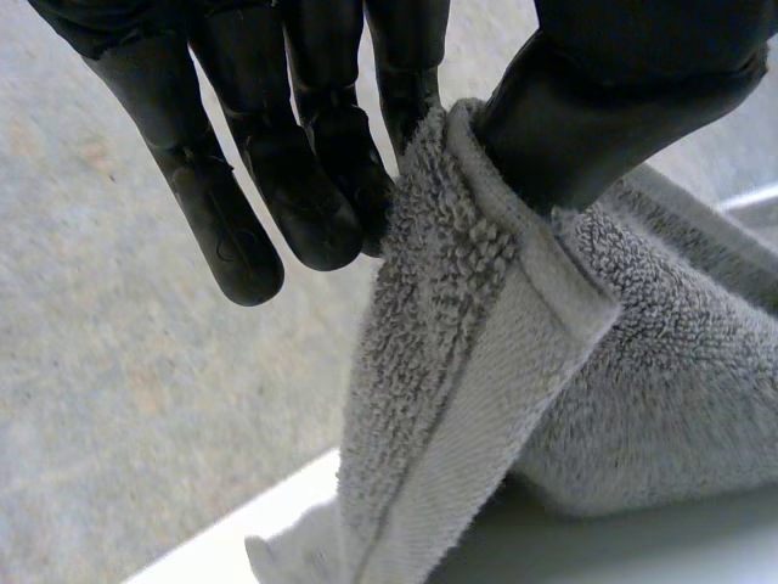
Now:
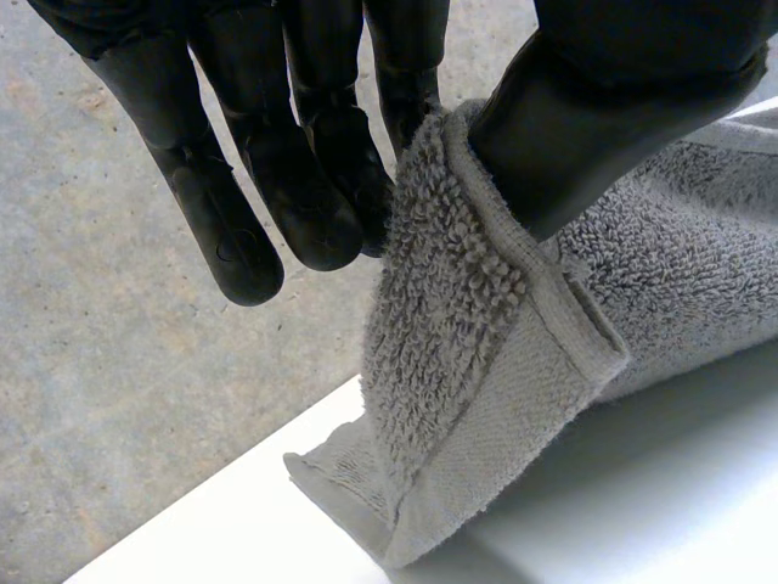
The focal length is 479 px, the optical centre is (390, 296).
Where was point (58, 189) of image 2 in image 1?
[46, 234]
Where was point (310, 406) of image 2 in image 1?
[286, 478]
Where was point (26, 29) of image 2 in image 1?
[38, 80]
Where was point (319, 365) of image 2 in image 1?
[298, 433]
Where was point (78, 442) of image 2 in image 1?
[25, 506]
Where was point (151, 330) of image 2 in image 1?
[123, 386]
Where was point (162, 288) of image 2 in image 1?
[140, 342]
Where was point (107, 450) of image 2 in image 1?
[57, 517]
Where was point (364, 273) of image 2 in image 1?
[353, 338]
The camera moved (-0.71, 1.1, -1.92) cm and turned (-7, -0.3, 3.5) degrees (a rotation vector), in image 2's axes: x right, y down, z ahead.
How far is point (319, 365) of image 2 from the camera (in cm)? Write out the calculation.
Same point in image 1: (298, 433)
Lens distortion: small
Without the rotation = (298, 433) rotated by (7, 0.3, -3.5) degrees = (310, 377)
Disparity in y = 377 - 365 = 12 px
Pixels from centre = 377 - 296 = 81 px
Depth = (focal length × move down - pixels from centre × move ahead) / disparity = (479 × 1.1 - 81 × (-1.92)) / 12 = (526.9 - (-155.52)) / 12 = 682.42 / 12 = 56.9 cm
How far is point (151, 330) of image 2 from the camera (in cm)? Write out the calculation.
Same point in image 1: (123, 386)
Lens distortion: small
Without the rotation = (123, 386) rotated by (7, 0.3, -3.5) degrees = (135, 342)
Disparity in x = 135 - 151 = -16 px
Pixels from centre = 135 - 390 = -255 px
Depth = (focal length × move right - pixels from centre × move ahead) / disparity = (479 × (-0.71) - (-255) × (-1.92)) / (-16) = (-340.09 - 489.6) / (-16) = -829.69 / (-16) = 51.9 cm
